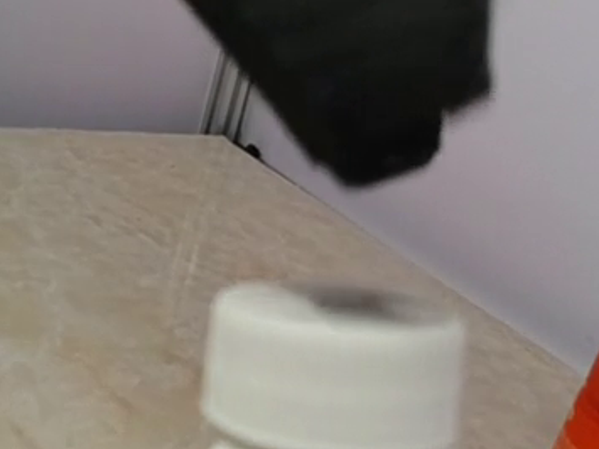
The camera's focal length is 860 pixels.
camera depth of point (225, 277):
613 mm
camera range to point (434, 46):
65 mm
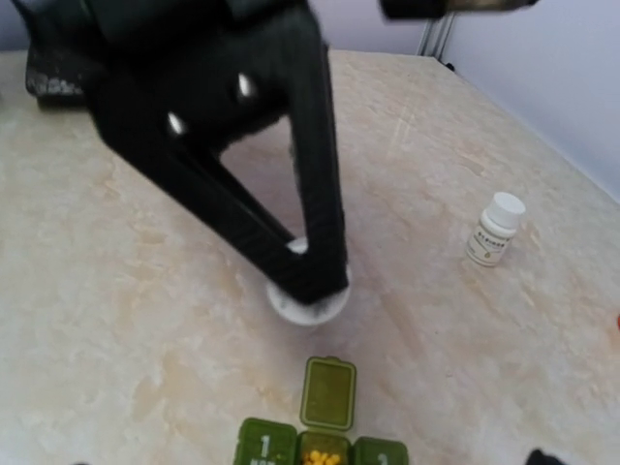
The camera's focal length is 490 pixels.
camera depth of point (529, 230):
476 mm
camera range to point (391, 368):
312 mm
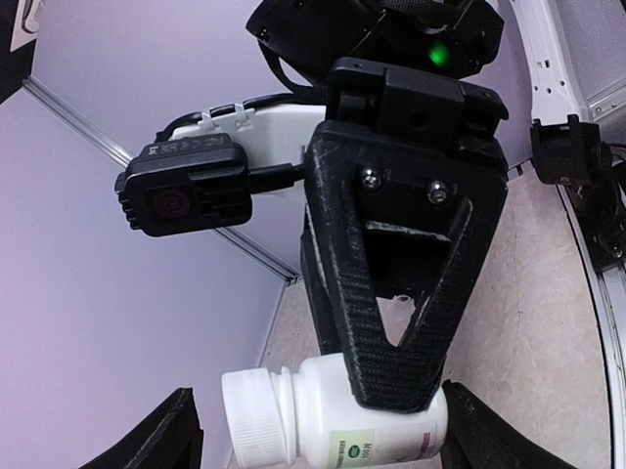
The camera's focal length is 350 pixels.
camera depth of point (84, 223):
669 mm
camera range to point (54, 307):
560 mm
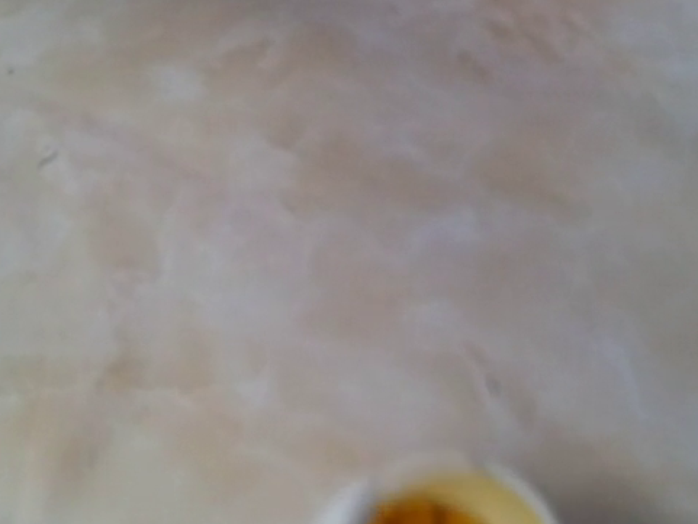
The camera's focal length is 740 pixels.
camera depth of point (449, 450):
123 mm
camera range to point (341, 124):
168 mm
